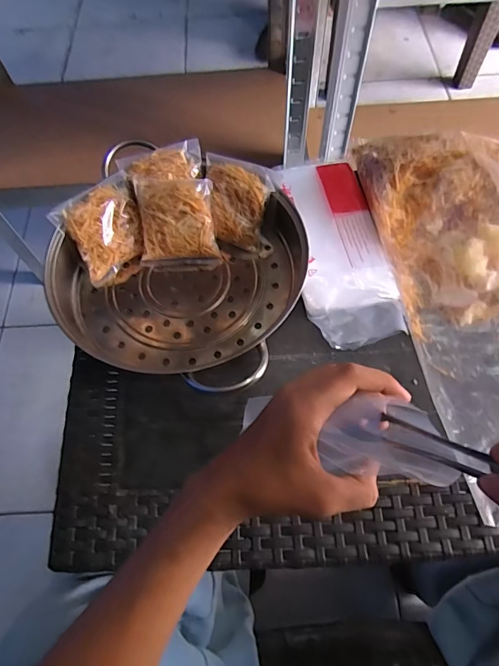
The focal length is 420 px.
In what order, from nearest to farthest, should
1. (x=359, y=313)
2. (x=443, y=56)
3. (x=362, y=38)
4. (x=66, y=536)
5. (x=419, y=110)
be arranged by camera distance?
1. (x=66, y=536)
2. (x=359, y=313)
3. (x=362, y=38)
4. (x=419, y=110)
5. (x=443, y=56)

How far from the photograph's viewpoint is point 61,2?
155.0 centimetres

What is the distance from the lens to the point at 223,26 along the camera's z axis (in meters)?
1.472

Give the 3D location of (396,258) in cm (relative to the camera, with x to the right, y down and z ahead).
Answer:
(16.2, -8.2, 46.2)

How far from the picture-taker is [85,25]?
1.477 metres

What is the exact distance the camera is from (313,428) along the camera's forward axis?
0.885 feet

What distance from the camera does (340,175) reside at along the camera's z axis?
0.522 meters

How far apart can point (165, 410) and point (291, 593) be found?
0.487 metres

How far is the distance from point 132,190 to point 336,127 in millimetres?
367

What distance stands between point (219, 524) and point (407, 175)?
15.67 inches

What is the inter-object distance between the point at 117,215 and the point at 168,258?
70mm

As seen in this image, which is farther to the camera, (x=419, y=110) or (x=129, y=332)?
(x=419, y=110)

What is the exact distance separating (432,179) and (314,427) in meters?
0.338

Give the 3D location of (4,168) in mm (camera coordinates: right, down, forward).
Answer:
(-432, -289, 738)

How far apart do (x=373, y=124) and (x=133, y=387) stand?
33.13 inches

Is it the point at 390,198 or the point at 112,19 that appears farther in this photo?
the point at 112,19

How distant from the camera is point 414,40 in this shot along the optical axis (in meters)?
1.423

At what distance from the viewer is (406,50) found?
4.611ft

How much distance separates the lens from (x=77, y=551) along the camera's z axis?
0.365 metres

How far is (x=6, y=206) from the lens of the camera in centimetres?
77.5

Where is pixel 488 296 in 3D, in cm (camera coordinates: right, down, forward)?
(24.6, -3.8, 43.3)

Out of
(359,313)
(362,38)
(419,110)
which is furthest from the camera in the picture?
(419,110)

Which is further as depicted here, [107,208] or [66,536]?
[107,208]
